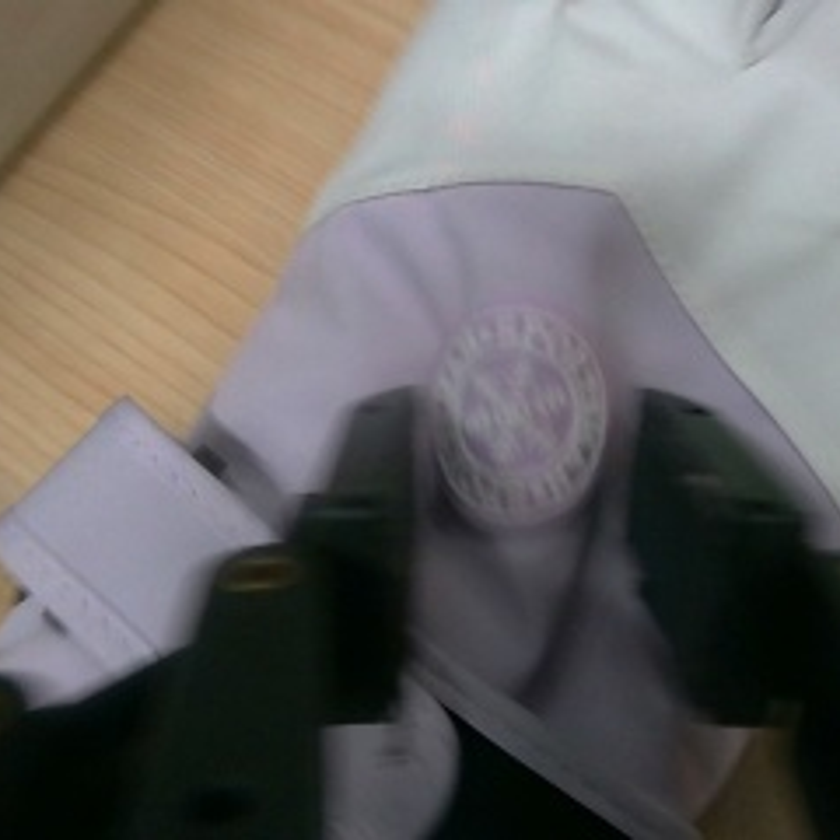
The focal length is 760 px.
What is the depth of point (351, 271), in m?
0.134
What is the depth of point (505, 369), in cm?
12.1
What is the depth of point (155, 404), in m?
0.186
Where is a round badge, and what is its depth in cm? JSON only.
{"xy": [519, 386], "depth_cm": 11.9}
